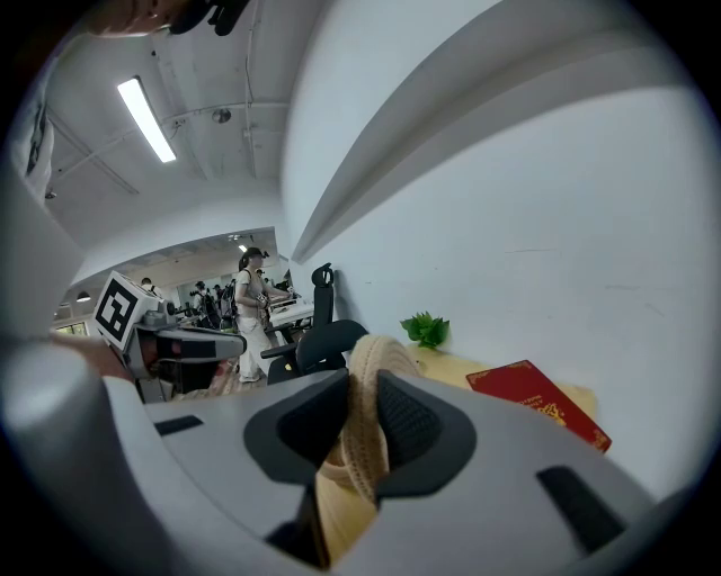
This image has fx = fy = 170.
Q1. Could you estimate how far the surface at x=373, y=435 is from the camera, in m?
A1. Maybe 0.097 metres.

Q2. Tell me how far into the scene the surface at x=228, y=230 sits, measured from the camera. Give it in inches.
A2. 93.8 inches or so.

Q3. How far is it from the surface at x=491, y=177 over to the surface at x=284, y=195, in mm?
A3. approx 2758 millimetres

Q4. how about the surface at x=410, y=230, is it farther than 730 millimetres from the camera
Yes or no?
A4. No.

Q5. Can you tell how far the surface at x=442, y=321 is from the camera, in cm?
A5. Around 54.0 centimetres.

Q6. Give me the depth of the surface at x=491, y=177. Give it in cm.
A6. Roughly 29.7 centimetres.

